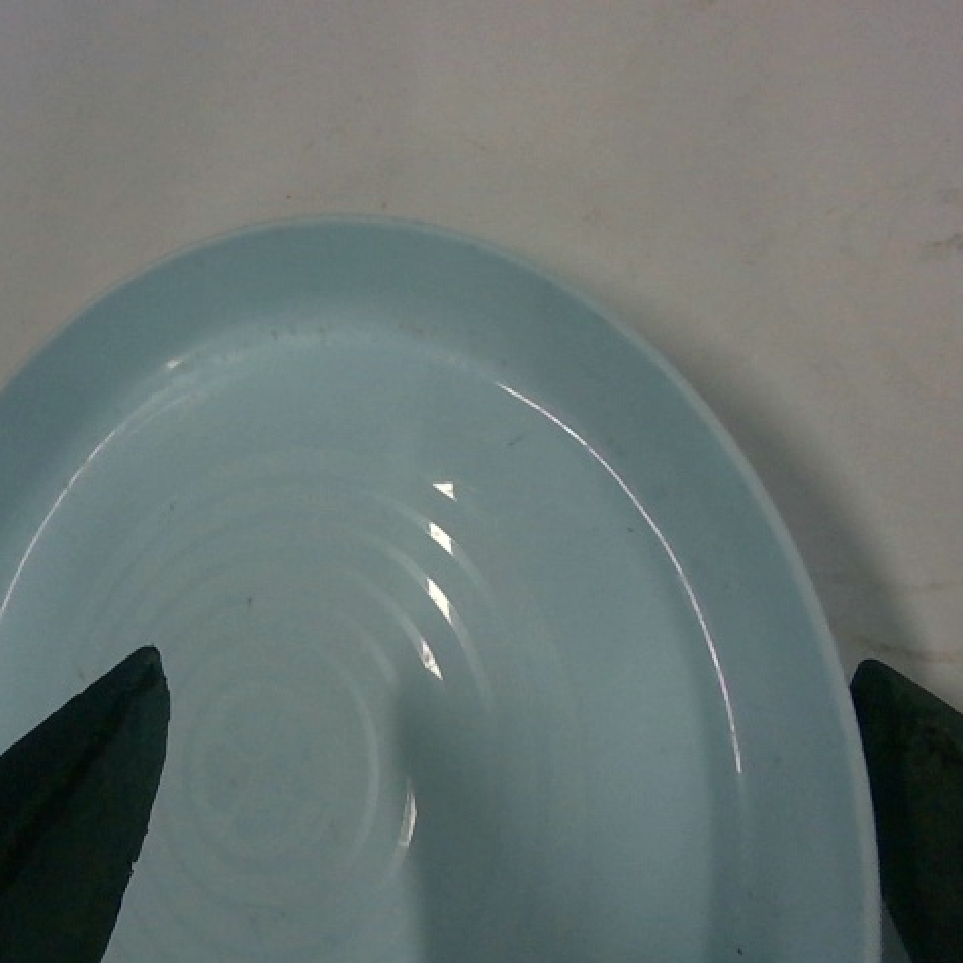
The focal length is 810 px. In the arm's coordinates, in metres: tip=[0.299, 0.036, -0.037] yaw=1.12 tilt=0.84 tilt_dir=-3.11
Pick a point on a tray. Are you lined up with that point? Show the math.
Tray: pixel (359, 650)
Spot straight below the gripper: (546, 682)
Gap right in the picture ≈ -0.031 m
Gap up in the picture ≈ 0.004 m
Picture right, in the arm's axes = (cos(yaw), sin(yaw)) = (cos(1.12), sin(1.12)) = (0.436, 0.900)
Picture up, in the arm's axes = (-sin(yaw), cos(yaw)) = (-0.900, 0.436)
Move = gap right × picture right + gap up × picture up = -0.031 × (0.436, 0.900) + 0.004 × (-0.900, 0.436) = (-0.017, -0.026) m
Goal = tip + move = (0.299, 0.036) + (-0.017, -0.026) = (0.282, 0.010) m
Length of the move = √((-0.017)² + (-0.026)²) = 0.031 m
Lined up (within 0.02 m)? 0.031 ≥ 0.02, so no
